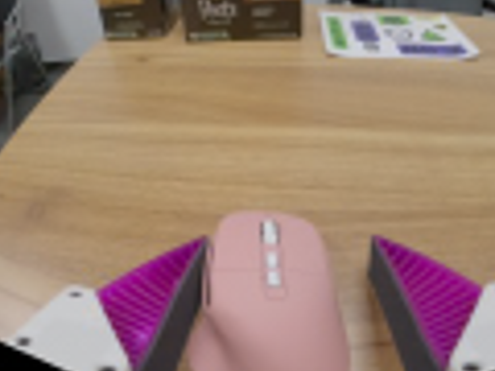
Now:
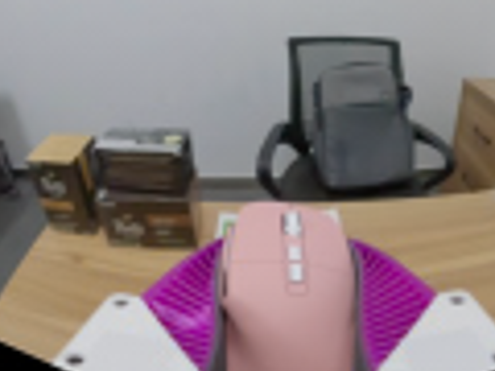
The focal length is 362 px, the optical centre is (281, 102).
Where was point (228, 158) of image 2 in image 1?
hidden
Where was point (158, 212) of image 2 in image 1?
out of view
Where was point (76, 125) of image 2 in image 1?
hidden
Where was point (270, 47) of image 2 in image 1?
out of view
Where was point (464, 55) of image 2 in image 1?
out of view
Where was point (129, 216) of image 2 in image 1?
out of view
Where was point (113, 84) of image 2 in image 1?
out of view
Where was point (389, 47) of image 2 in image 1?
out of view
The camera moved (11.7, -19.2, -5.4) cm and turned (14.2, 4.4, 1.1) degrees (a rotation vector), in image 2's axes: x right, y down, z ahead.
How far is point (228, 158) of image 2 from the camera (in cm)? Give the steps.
Same point in image 1: hidden, so can't triangulate
Depth ≈ 189.8 cm
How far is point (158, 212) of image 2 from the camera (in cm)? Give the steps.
Same point in image 1: out of view, so can't triangulate
Depth ≈ 48.0 cm
